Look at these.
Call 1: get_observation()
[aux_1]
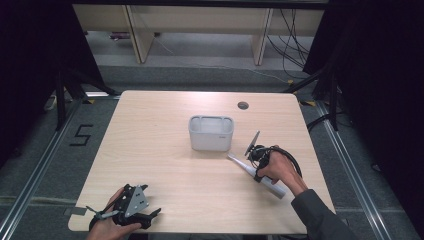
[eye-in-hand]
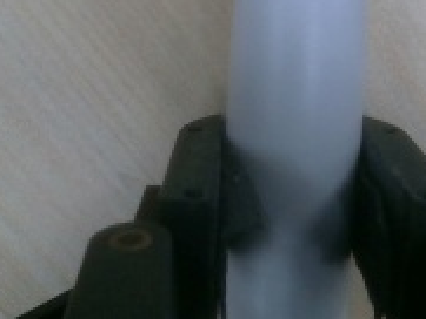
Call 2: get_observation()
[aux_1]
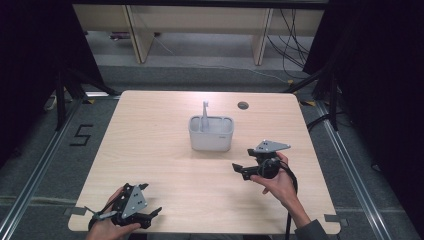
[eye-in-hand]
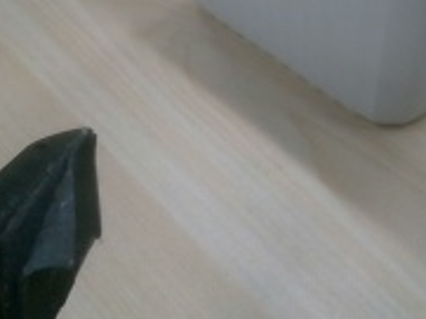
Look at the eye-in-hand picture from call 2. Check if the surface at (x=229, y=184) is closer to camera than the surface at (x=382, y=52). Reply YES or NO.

NO.

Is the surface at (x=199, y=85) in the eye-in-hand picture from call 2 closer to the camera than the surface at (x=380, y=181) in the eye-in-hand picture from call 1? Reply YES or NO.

NO.

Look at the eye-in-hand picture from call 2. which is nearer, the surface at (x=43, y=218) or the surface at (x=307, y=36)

The surface at (x=43, y=218).

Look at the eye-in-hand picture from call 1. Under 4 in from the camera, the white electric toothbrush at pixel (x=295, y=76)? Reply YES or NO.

YES.

